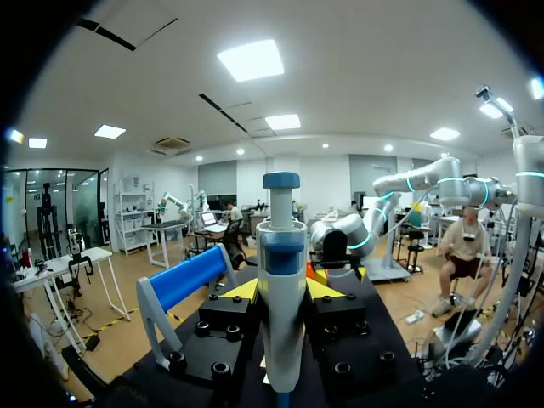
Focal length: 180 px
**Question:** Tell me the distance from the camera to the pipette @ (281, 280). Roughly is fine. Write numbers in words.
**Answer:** Eight centimetres.

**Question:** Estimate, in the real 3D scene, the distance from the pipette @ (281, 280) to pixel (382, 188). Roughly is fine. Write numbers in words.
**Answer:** Ninety-two centimetres.

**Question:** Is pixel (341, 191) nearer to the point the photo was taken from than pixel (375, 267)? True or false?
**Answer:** False.

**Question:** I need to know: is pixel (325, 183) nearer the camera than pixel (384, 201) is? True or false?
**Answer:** False.

